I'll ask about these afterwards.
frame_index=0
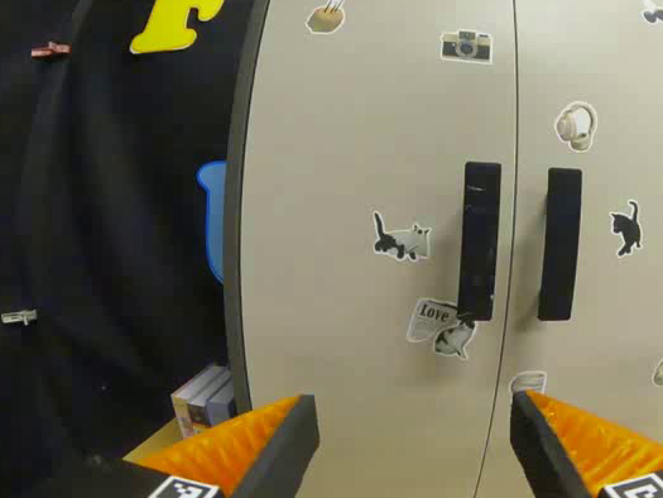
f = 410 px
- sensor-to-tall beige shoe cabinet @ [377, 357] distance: 14.8 inches
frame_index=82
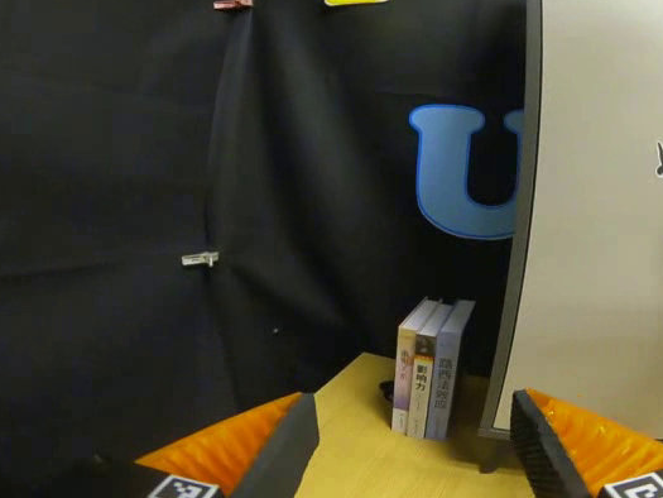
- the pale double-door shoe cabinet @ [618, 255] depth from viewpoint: 13.6 inches
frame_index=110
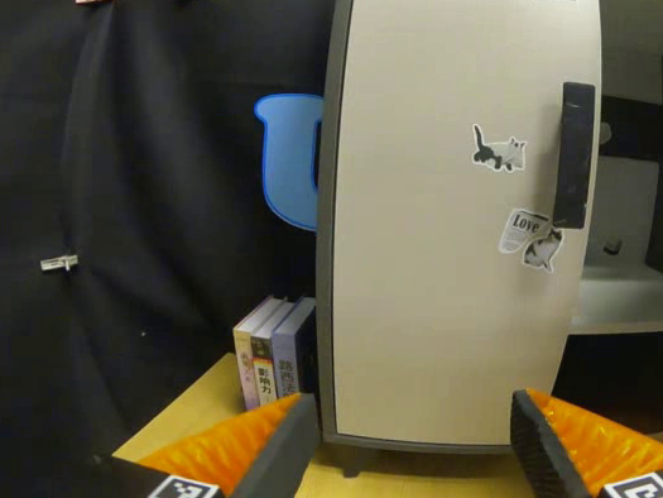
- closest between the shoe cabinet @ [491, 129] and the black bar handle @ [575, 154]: the black bar handle
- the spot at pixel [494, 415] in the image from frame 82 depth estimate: 18.6 inches
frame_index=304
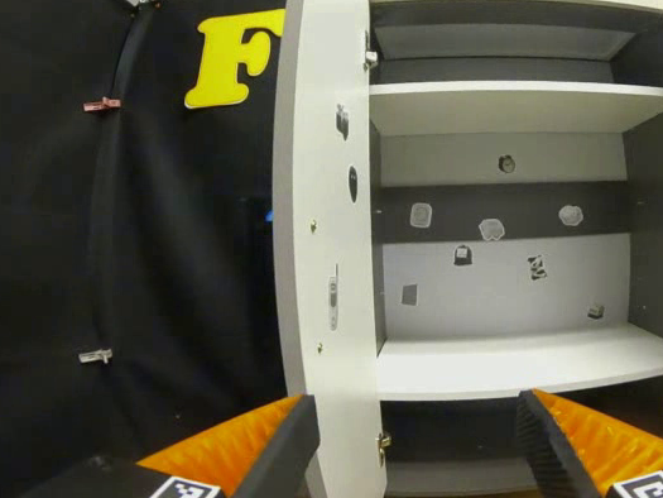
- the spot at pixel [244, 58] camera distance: 33.4 inches
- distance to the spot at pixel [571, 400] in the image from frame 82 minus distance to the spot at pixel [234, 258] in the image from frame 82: -22.6 inches
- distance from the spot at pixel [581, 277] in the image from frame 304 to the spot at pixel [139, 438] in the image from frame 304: 47.0 inches
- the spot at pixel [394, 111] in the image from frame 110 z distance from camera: 14.0 inches
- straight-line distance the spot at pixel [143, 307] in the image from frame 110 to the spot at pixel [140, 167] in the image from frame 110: 15.5 inches
